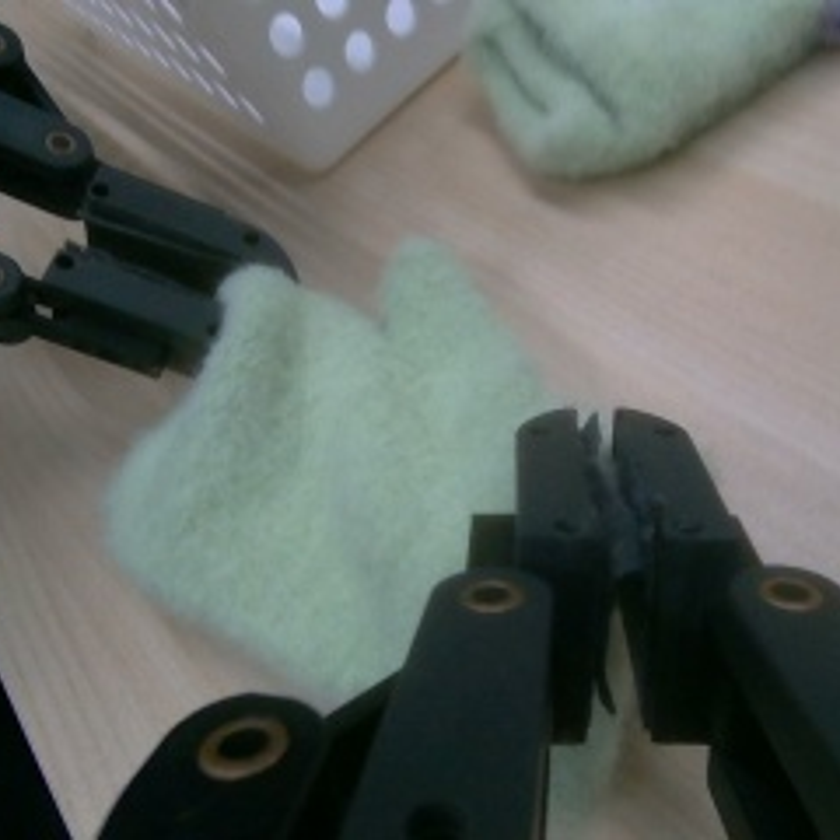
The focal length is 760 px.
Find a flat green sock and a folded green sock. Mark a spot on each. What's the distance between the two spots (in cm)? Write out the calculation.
Flat green sock: at (306, 509), depth ≈ 13.7 cm
Folded green sock: at (642, 68), depth ≈ 16.3 cm
Gap in the image plane ≈ 11.2 cm
Depth gap = 16.3 - 13.7 = 2.6 cm
Total distance = √(gap in the image plane² + depth gap²) = √(11.2² + 2.6²) = 11.5 cm
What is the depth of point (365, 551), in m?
0.124
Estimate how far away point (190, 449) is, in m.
0.137
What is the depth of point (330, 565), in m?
0.128
